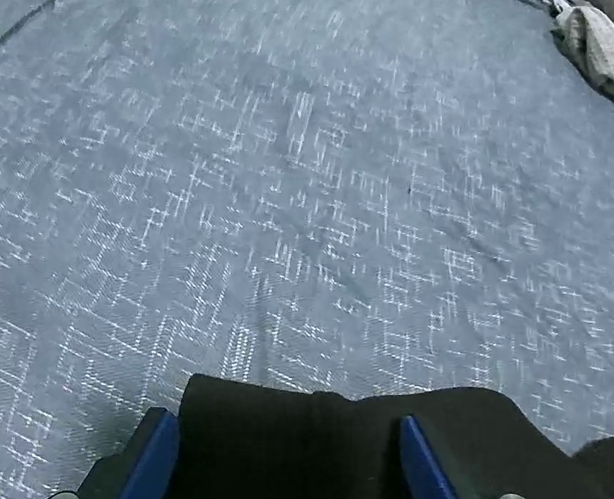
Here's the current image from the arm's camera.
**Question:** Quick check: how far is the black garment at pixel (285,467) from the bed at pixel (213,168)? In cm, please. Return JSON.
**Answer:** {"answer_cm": 14.9}

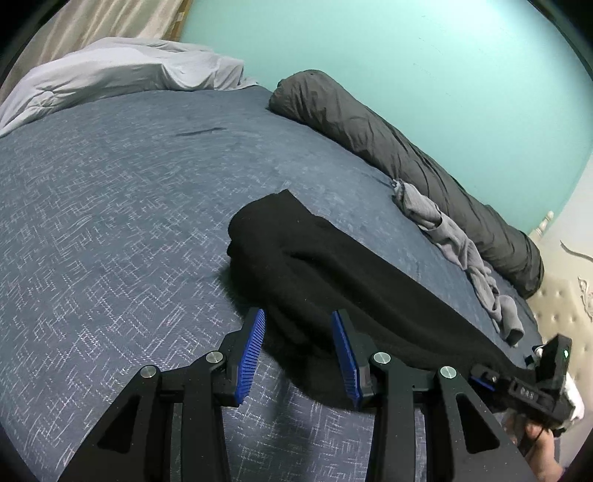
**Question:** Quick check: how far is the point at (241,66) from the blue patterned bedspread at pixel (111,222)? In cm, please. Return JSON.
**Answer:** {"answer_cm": 108.0}

